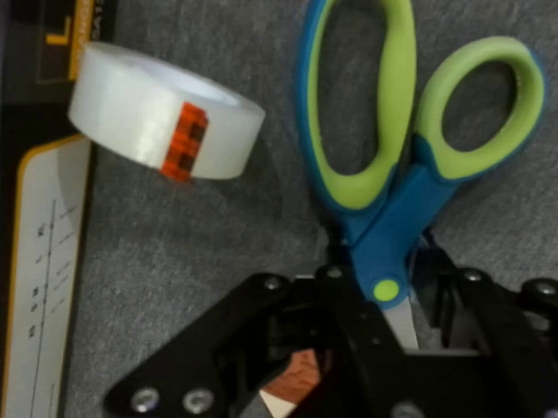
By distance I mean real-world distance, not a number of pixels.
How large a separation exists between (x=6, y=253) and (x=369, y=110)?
124 mm

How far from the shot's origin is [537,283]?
119 mm

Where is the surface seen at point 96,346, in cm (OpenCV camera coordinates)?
(-8.1, 6.2, 19.6)

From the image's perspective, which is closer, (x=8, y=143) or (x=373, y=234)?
(x=8, y=143)

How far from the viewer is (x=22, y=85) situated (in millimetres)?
114

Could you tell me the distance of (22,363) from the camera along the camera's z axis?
0.502 feet

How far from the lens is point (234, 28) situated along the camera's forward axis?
0.147m

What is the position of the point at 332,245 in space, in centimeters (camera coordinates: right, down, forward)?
(1.9, 1.3, 15.2)

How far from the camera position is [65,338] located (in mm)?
185

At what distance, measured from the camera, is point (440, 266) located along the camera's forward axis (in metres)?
0.136

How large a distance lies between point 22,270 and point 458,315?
132 millimetres

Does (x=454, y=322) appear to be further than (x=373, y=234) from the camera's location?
No

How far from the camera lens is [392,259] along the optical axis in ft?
0.529

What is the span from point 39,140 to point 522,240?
17.4cm

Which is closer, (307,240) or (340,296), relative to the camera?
(340,296)

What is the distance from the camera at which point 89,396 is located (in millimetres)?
205

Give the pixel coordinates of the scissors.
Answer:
(391, 232)
